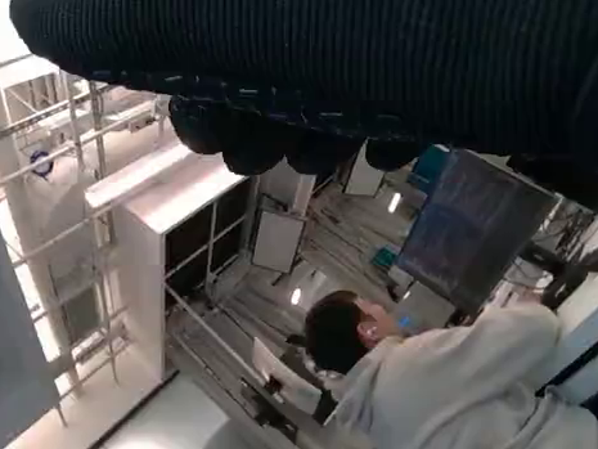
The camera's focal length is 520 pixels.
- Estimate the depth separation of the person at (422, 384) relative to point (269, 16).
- Roughly 0.986 meters
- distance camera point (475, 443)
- Roughly 1.017 meters
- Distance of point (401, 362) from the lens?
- Roughly 1.087 meters
